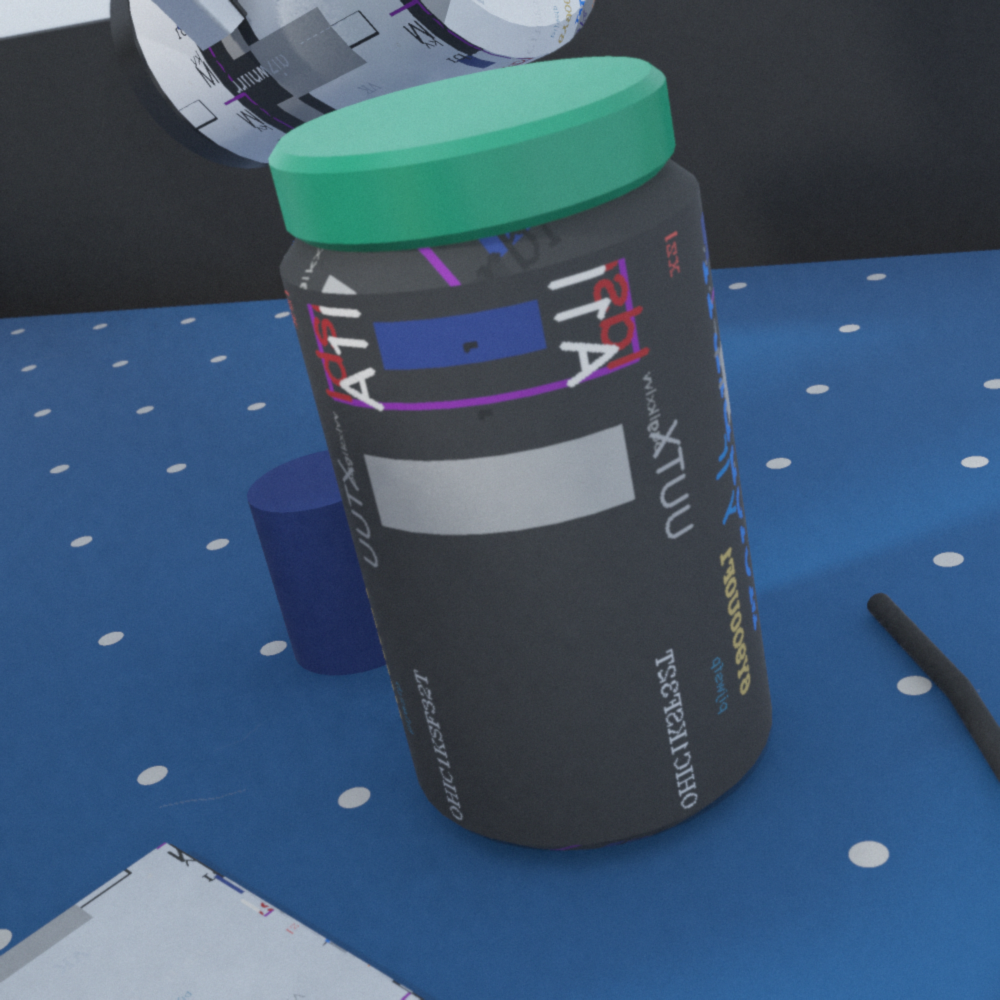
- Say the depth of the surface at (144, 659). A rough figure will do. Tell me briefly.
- 36 cm or so.
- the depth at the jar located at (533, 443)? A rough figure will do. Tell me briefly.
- I'd say 22 cm.
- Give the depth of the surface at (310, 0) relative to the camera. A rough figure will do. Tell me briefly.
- 36 cm.
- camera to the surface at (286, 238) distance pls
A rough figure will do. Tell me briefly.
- Roughly 67 cm from the viewpoint.
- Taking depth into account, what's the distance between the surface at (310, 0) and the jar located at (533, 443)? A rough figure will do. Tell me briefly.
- 19 cm or so.
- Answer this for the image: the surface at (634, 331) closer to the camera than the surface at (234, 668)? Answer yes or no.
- Yes
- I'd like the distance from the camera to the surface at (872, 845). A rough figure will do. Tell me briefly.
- About 25 cm.
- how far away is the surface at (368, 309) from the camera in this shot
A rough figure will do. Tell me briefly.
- The surface at (368, 309) sits about 22 cm away.
